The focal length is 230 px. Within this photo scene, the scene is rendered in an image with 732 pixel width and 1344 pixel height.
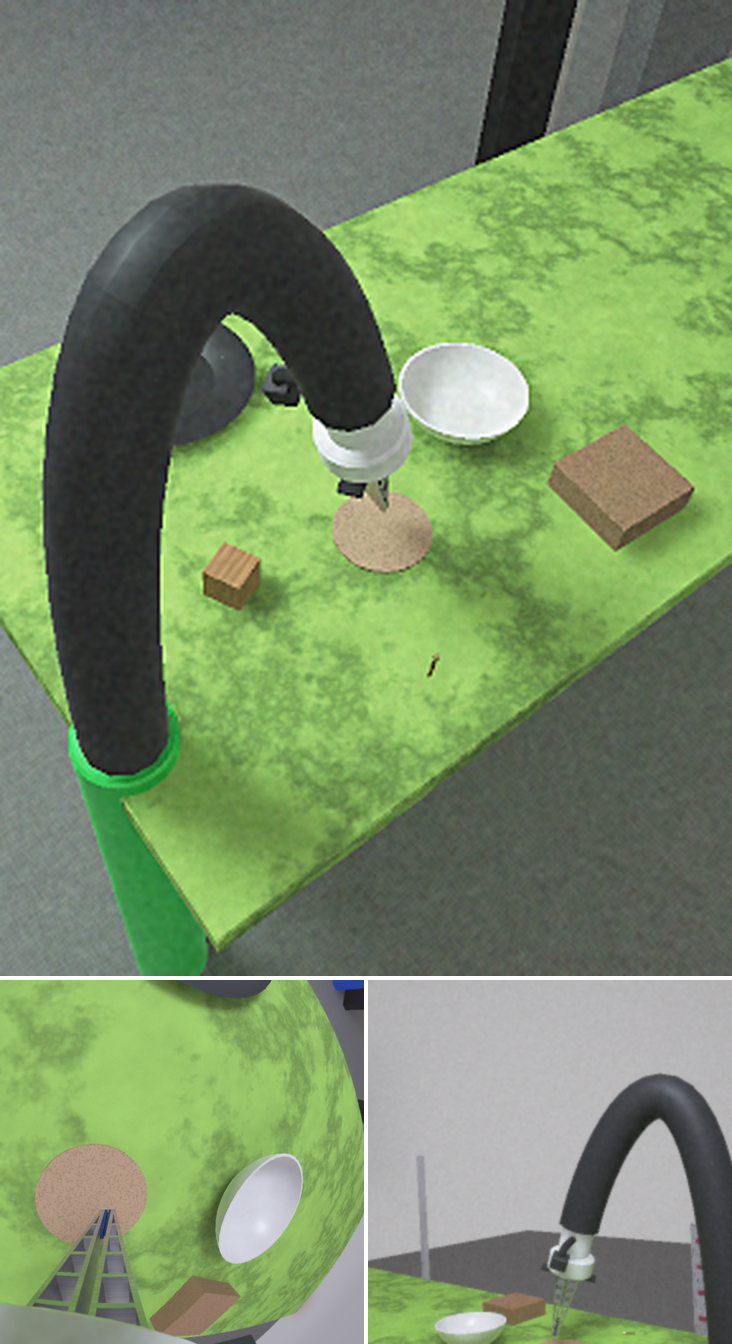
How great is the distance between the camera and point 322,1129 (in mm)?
335

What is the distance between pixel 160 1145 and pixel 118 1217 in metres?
0.07

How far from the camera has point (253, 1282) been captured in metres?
0.39

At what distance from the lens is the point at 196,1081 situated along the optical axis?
0.19 m

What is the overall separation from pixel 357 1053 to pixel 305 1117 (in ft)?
8.04

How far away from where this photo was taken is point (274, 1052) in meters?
0.23

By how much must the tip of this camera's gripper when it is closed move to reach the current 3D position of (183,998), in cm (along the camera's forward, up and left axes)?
(0.2, 18.0, -6.3)

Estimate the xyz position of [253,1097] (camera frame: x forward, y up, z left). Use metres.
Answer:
(0.232, 0.069, -0.079)

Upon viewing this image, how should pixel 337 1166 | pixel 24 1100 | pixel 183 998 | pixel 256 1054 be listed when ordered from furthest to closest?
pixel 337 1166
pixel 256 1054
pixel 183 998
pixel 24 1100

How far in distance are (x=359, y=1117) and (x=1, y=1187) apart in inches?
26.26

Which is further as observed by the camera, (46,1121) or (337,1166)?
(337,1166)

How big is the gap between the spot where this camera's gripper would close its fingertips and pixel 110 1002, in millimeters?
163

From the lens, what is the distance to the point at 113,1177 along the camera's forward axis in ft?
0.59

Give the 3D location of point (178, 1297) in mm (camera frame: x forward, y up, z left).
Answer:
(275, -188, -3)

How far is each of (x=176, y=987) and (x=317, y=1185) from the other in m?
0.41

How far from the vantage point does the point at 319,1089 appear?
299mm

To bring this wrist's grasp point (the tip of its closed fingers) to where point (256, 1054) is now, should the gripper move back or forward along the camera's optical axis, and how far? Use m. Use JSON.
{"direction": "forward", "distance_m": 0.058}

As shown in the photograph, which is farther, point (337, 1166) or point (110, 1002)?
point (337, 1166)

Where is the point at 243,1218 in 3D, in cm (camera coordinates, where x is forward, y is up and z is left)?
(28.5, -7.3, -8.3)

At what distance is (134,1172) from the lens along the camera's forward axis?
0.19 meters

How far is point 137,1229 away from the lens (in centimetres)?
21.4

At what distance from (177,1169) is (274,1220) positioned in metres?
0.17

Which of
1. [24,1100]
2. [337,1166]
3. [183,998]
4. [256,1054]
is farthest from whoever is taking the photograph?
[337,1166]

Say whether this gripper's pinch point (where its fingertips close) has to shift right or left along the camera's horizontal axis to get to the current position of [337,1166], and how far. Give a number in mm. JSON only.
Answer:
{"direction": "right", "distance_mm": 405}

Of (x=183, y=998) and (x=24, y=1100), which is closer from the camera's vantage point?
(x=24, y=1100)

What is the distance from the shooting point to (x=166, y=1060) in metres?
0.17

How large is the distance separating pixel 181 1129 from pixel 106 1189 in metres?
0.09
